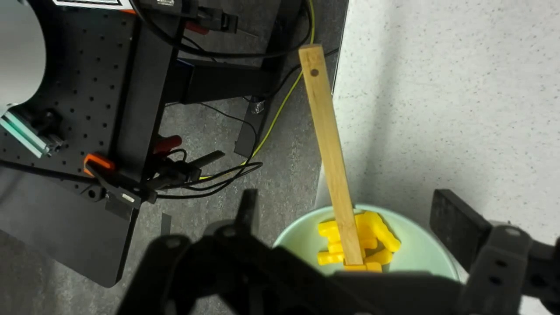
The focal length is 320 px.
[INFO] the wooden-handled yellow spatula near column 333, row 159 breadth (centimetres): 1.6
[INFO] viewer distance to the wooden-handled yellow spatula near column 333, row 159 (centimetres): 23.9
